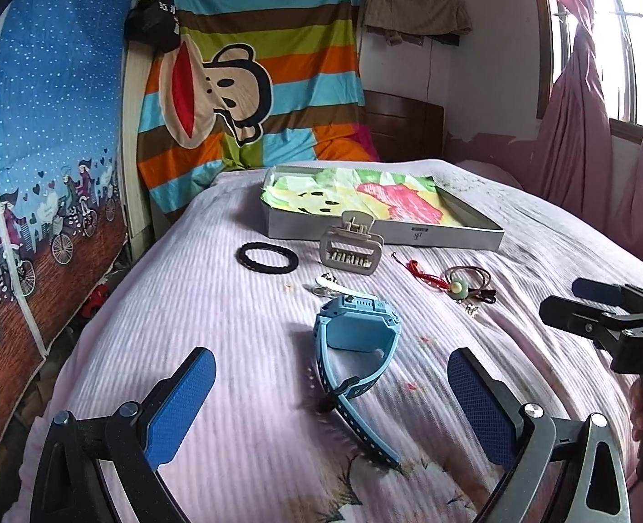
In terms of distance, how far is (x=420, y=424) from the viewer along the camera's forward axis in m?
0.13

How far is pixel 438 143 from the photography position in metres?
1.79

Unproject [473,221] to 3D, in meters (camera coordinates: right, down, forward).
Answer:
(0.269, -0.073, 0.437)

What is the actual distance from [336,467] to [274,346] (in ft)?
0.27

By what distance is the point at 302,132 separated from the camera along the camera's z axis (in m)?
1.39

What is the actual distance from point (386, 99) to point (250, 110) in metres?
0.91

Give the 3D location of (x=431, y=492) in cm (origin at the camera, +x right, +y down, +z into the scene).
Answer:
(5.4, 11.5, 9.5)

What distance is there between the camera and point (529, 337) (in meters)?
0.21

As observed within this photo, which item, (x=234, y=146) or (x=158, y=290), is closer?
(x=158, y=290)

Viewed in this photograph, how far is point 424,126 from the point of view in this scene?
5.676 feet

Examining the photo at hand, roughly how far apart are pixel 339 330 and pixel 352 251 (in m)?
0.12

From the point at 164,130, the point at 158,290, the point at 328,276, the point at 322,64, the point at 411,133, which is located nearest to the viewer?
the point at 158,290

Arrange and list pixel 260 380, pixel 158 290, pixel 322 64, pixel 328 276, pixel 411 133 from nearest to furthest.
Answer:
pixel 260 380, pixel 158 290, pixel 328 276, pixel 322 64, pixel 411 133

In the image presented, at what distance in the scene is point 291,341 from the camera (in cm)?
17.4

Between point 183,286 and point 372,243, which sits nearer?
point 183,286

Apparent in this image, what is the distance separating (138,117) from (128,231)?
0.58m

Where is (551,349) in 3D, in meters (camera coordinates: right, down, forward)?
(0.234, 0.087, 0.201)

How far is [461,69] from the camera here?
4.858 feet

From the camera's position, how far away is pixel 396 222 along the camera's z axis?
1.036 ft

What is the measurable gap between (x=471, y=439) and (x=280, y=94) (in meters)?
1.69

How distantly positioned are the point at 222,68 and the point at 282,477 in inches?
68.37

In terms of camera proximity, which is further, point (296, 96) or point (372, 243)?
point (296, 96)

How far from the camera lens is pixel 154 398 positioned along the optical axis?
0.07 m
